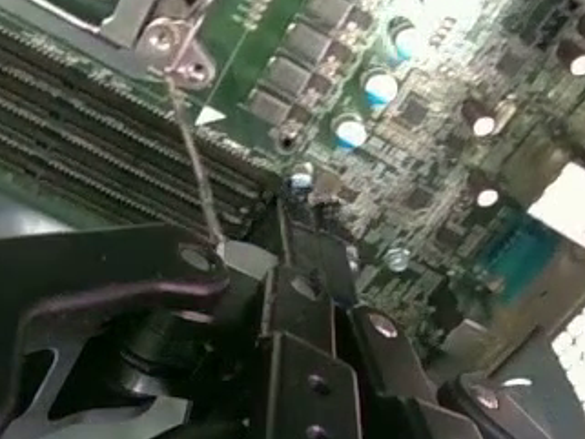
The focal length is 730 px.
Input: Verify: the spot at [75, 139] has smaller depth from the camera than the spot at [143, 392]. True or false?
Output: False
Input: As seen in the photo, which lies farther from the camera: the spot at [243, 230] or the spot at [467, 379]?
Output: The spot at [243, 230]
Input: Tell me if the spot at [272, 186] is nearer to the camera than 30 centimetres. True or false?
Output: True
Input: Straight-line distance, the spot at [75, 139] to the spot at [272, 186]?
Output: 5.9 centimetres
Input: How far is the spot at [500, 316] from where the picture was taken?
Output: 22.2 centimetres
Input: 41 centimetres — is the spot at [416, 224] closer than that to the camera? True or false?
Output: True
